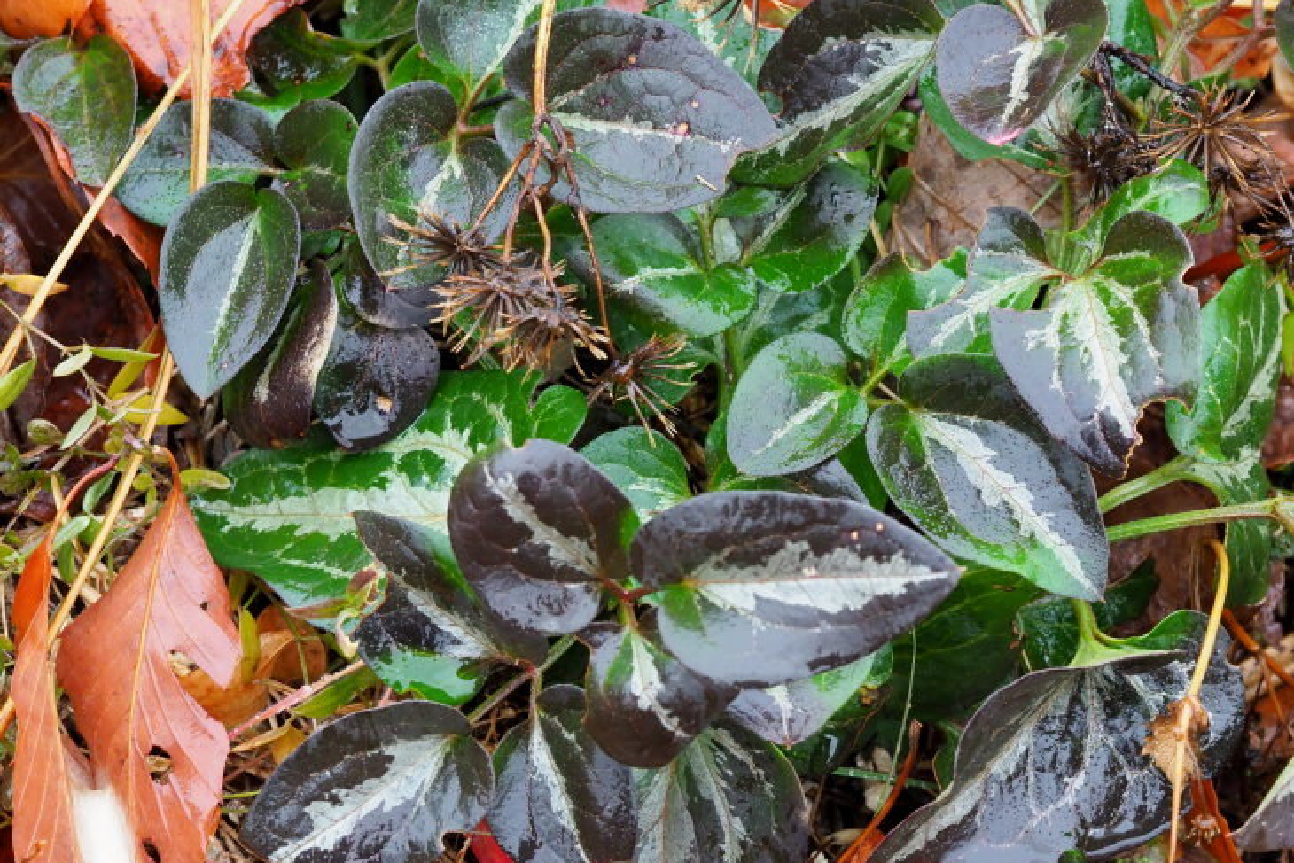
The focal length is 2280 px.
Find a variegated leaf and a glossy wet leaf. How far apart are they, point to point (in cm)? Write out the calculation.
Variegated leaf: at (782, 583), depth ≈ 35.4 cm
Glossy wet leaf: at (381, 479), depth ≈ 41.7 cm
Offset across the image ≈ 8.0 cm
Depth offset = 41.7 − 35.4 = 6.3 cm
Distance = √(offset across the image² + depth offset²) = √(8.0² + 6.3²) = 10.2 cm
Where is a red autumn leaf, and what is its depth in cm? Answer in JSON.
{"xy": [156, 709], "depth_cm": 40.9}
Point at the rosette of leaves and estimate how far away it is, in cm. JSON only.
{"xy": [603, 697], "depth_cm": 36.4}
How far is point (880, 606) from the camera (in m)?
0.347
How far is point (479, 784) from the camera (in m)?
0.393
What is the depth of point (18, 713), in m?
0.407
